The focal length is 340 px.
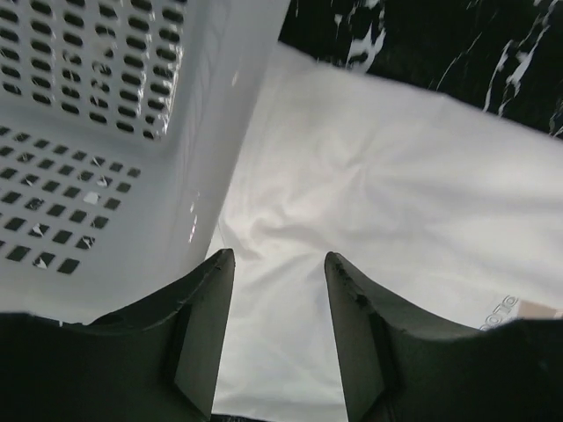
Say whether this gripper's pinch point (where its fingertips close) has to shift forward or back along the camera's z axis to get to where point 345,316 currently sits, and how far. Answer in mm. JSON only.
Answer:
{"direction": "back", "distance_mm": 45}

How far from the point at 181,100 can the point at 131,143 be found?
43mm

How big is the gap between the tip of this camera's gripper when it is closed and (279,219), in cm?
9.2

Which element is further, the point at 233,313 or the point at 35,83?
the point at 233,313

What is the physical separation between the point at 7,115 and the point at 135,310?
0.179 meters

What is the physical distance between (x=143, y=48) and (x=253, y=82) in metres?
0.120

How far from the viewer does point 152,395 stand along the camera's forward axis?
65mm

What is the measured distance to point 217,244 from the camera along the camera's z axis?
25.0 centimetres

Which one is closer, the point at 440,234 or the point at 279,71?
the point at 279,71

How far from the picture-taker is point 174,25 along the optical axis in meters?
0.176

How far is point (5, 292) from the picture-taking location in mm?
136

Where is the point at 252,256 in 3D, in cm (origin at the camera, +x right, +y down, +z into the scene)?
(-2.3, 3.1, 25.6)

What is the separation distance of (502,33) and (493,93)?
0.104 ft

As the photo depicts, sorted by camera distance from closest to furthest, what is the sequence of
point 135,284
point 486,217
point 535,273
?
point 135,284 < point 486,217 < point 535,273

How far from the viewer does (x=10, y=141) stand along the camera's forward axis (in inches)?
7.07

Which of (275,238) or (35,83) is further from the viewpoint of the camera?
(275,238)

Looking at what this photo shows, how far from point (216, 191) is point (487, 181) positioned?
0.634 ft

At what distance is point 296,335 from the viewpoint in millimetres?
296

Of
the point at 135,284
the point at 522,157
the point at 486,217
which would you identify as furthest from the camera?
the point at 486,217

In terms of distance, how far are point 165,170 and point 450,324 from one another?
0.178m

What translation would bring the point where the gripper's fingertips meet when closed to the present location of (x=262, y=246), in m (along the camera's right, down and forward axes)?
(-0.013, 0.004, 0.102)

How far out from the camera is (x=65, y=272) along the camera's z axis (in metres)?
0.145

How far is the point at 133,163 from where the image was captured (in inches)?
7.99

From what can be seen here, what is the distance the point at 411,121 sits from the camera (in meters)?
0.205

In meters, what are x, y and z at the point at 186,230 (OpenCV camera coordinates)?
(-0.035, 0.006, 0.124)

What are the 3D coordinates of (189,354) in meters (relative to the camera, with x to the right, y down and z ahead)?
(-0.023, 0.035, 0.084)

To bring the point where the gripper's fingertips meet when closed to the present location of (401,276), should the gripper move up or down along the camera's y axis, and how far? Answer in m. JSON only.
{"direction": "down", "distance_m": 0.029}
